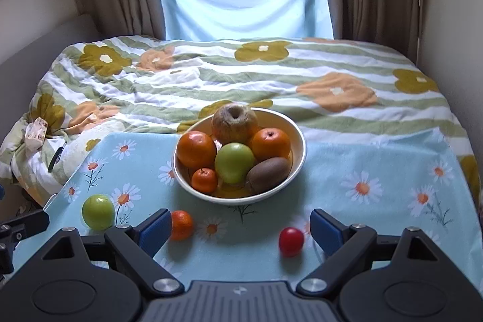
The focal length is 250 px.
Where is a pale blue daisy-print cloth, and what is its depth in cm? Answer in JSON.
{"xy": [389, 186], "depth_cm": 31.3}
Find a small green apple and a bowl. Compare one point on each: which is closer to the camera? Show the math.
Small green apple: at (234, 160), depth ≈ 32.5 cm
Bowl: at (268, 118), depth ≈ 42.0 cm
Compare the depths: 32.5 < 42.0
Closer to the camera: small green apple
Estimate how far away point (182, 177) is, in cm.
34.4
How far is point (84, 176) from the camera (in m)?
0.41
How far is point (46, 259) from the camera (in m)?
0.06
